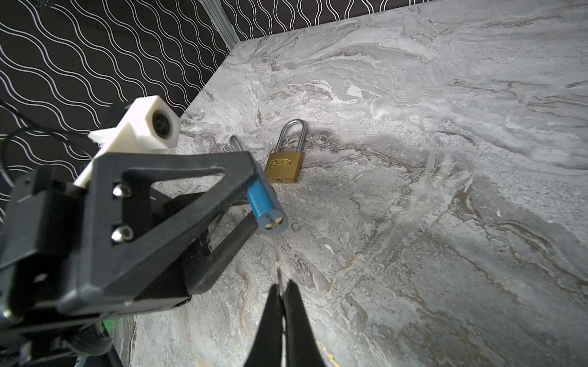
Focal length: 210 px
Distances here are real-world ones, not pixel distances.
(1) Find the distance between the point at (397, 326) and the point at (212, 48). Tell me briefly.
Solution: Roughly 80.8 centimetres in a straight line.
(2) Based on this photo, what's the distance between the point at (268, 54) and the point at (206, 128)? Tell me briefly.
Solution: Around 25.0 centimetres, point to point.
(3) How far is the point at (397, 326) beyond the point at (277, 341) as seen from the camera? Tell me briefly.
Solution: 11.7 centimetres more distance.
